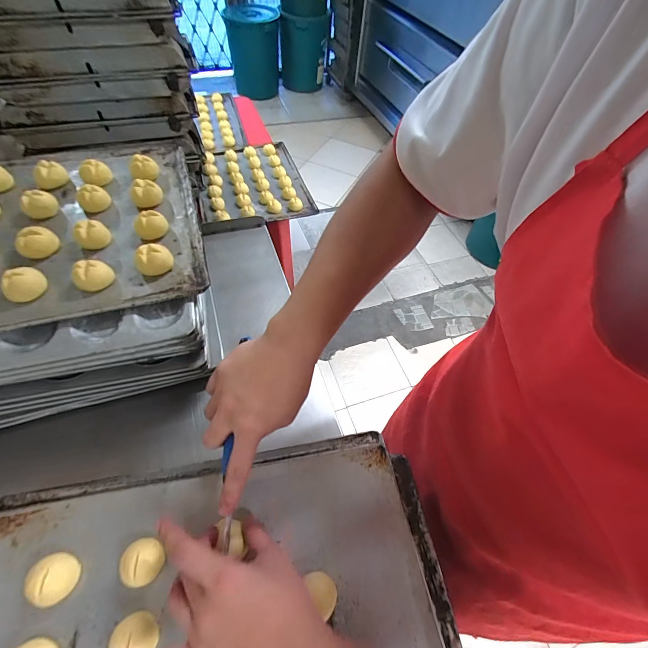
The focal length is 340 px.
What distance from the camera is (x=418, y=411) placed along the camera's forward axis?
1.595 ft

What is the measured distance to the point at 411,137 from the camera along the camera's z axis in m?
0.290

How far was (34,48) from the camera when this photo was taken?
0.700m

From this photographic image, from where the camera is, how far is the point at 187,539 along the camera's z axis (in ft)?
0.984

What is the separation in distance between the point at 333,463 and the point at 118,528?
246 mm

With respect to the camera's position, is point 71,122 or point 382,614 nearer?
point 382,614

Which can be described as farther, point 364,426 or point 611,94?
point 364,426

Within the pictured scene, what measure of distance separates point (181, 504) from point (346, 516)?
0.189 meters

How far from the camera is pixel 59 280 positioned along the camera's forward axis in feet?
1.356

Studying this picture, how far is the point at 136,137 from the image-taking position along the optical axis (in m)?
0.895

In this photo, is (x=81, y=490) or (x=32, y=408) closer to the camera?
(x=81, y=490)

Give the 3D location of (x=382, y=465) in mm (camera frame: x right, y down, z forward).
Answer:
(72, 175, 423)

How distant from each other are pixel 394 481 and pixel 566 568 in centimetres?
17.3

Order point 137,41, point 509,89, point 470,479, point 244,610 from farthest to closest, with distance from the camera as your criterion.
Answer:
point 137,41
point 470,479
point 244,610
point 509,89

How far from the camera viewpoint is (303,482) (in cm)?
41.0

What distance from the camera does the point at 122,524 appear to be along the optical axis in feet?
1.230

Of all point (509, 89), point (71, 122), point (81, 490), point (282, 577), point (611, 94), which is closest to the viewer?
point (611, 94)

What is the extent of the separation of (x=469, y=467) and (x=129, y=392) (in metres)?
0.447

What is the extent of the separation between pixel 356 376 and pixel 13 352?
1.241 meters

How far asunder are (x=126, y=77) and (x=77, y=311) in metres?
0.690

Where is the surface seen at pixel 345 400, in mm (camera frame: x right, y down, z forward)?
(91, 315, 1419)

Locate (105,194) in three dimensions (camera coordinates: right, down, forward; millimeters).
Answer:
(-312, -185, 489)

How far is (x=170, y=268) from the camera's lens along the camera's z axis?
1.408ft
